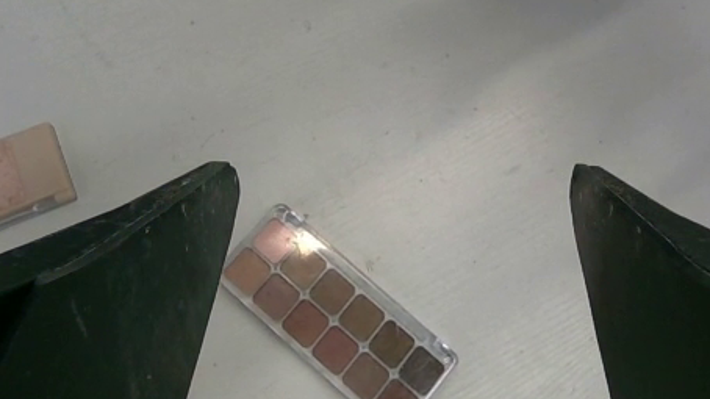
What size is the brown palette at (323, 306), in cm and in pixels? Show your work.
True size ~ 12.8 cm
Endpoints: (247, 238), (427, 398)
Size in the image = sqrt((427 - 247)**2 + (398 - 238)**2) = 241 px
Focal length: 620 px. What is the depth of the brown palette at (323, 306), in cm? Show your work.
Distance from the camera = focal length * true size / size in the image = 620 * 12.8 / 241 = 32.9 cm
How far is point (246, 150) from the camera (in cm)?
35.3
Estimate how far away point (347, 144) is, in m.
0.363
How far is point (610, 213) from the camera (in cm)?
11.9
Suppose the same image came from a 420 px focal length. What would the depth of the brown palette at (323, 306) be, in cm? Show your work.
Distance from the camera = focal length * true size / size in the image = 420 * 12.8 / 241 = 22.3 cm
